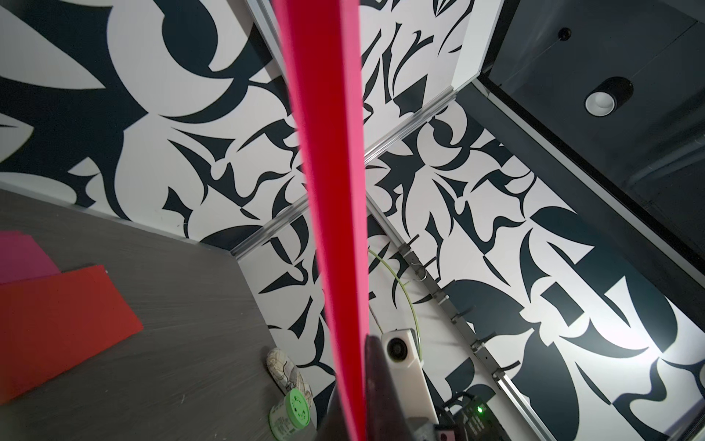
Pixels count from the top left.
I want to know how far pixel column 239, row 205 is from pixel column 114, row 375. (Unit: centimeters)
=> 43.9 centimeters.
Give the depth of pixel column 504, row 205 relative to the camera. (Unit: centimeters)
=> 78.8 centimeters.
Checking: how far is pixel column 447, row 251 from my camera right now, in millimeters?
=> 768 millimeters.
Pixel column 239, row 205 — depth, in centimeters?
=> 68.9 centimeters.
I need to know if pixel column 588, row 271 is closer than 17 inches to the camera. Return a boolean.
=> False
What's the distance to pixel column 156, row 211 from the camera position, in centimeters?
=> 53.4 centimeters.
